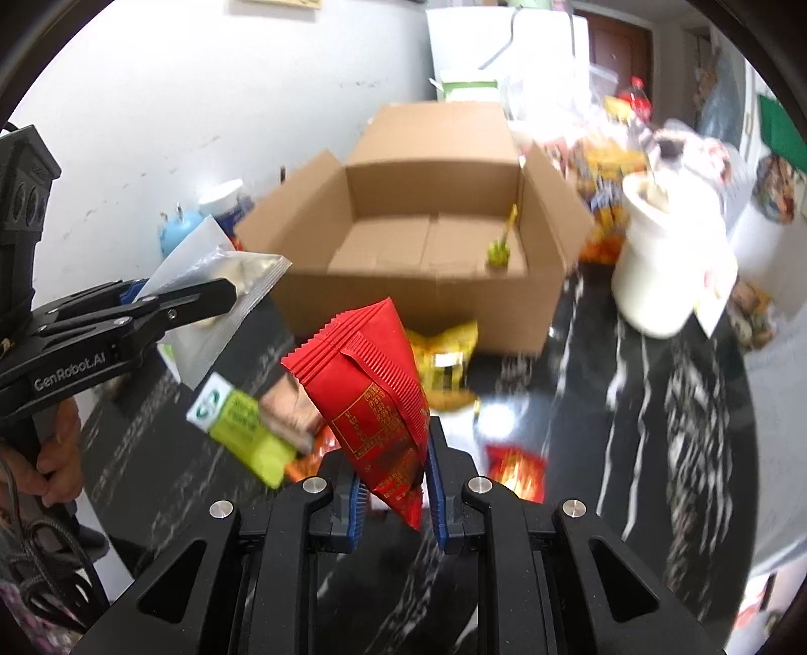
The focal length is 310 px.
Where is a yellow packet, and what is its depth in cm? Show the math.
Pixel: (444, 355)
Edges: (442, 332), (452, 410)
Size in the image = √((452 − 442)² + (410 − 332)²) = 79 px
Physical size ≈ 5.4 cm
Distance = focal length × physical size / size in the image = 310 × 5.4 / 79 = 21.2 cm
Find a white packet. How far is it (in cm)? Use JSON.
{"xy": [206, 255], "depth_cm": 15.5}
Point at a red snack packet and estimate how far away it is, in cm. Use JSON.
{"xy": [357, 369], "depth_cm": 7.5}
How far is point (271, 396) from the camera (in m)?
0.220
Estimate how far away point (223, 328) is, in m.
0.144
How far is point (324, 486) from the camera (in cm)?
7.5
